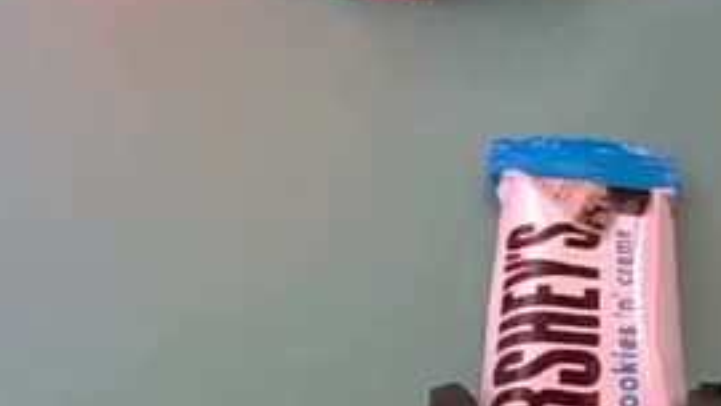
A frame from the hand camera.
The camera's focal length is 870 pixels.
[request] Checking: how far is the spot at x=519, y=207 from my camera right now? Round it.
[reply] Roughly 12 cm from the viewpoint.
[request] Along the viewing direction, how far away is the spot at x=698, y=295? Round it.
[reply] Estimated at 12 cm.
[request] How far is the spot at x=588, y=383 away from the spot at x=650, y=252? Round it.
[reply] 2 cm
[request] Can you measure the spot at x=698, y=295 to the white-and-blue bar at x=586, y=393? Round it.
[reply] Straight line: 3 cm.
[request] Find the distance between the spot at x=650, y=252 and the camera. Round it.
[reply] Around 11 cm.
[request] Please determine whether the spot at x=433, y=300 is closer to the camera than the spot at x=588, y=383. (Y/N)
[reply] N.
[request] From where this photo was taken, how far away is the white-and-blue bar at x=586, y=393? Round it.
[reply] I'd estimate 9 cm.
